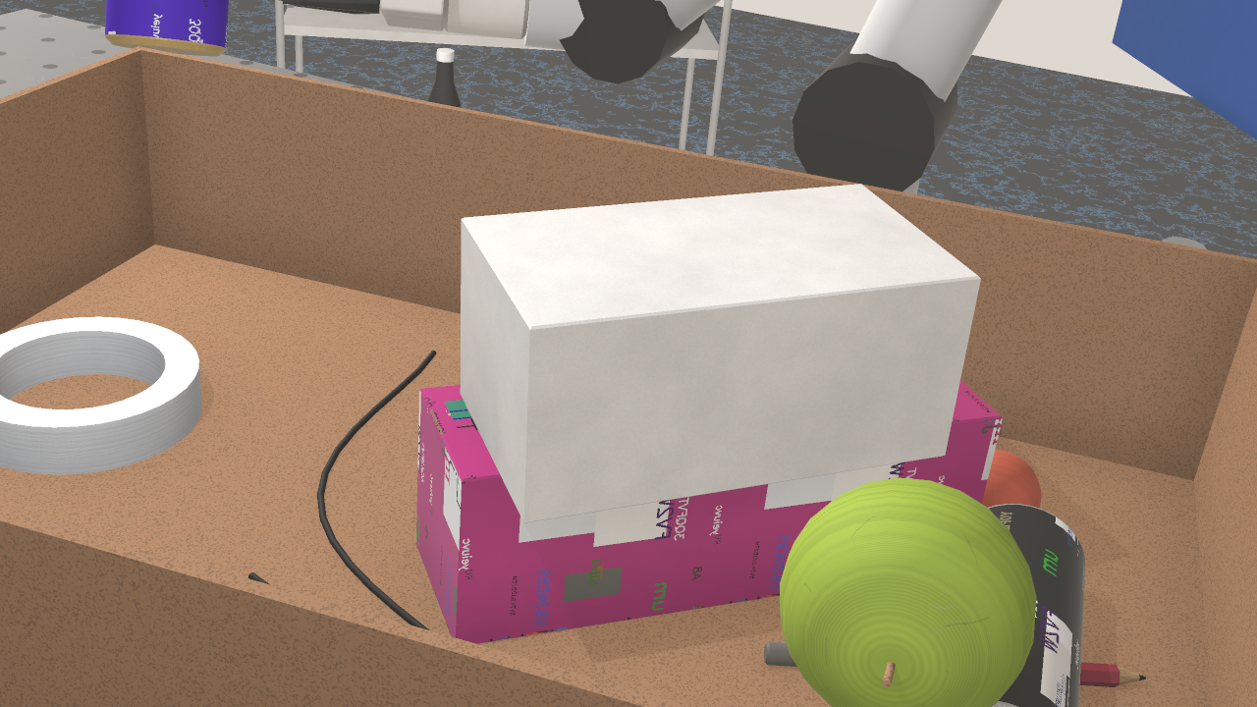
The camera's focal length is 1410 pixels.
what is distance of the box at (706,345) to the camera
(in cm) Roughly is fine. Don't use digits.
forty-seven centimetres

Could you estimate how far the spot at (1117,275) is from the camera in cm? Roughly is fine. Don't use digits.
sixty-six centimetres

What's the distance from my viewpoint to the spot at (477,186) in cm? Roughly is fine. Don't use digits.
seventy-five centimetres

Farther one, the spot at (218,46) or the spot at (608,341)?
the spot at (218,46)

Distance of the spot at (1009,448) from the lens in cm? Roughly is fine. Don't use digits.
seventy-one centimetres

Distance from the spot at (477,186) to the box at (706,345) in cm? Roughly is fine. Don't use digits.
thirty-one centimetres

